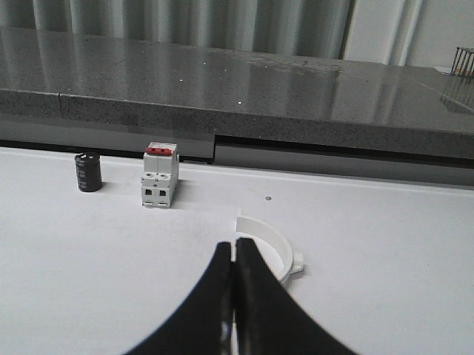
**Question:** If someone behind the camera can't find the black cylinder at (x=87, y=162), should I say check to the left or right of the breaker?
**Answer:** left

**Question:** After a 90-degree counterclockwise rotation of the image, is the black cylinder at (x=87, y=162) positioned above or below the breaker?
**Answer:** below

